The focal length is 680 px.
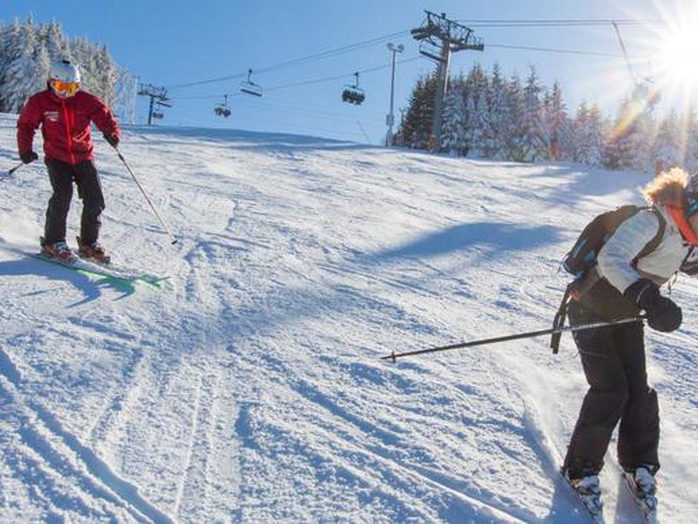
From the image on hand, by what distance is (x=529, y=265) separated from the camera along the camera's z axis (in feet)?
25.5

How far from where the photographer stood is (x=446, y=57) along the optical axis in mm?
38241

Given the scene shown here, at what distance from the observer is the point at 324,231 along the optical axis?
831cm

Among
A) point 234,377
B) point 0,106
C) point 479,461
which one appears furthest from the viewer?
point 0,106

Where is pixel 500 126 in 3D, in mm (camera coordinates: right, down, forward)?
(12846, -11466, 56259)

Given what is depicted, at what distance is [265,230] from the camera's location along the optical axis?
802 cm

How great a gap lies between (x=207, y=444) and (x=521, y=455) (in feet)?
4.72

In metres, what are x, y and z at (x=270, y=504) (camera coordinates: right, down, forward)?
(-0.29, 0.92, 2.60)

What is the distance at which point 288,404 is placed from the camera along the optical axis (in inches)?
135

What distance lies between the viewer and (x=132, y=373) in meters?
3.67

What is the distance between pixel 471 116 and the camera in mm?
56726

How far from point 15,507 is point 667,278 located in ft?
8.89

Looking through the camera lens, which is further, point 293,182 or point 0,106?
point 0,106

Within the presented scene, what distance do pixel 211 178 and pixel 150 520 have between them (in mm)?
9438

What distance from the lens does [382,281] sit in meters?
6.28

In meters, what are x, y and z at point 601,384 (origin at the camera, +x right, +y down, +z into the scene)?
(1.09, 0.53, 2.84)

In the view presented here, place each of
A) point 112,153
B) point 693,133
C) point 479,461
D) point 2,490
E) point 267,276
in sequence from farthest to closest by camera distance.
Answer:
point 693,133, point 112,153, point 267,276, point 479,461, point 2,490

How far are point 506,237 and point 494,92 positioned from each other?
51804mm

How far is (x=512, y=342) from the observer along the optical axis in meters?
4.71

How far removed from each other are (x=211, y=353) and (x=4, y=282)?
1930 millimetres

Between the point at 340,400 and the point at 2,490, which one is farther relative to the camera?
the point at 340,400

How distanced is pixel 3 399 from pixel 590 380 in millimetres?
2652

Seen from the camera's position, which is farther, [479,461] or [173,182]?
[173,182]
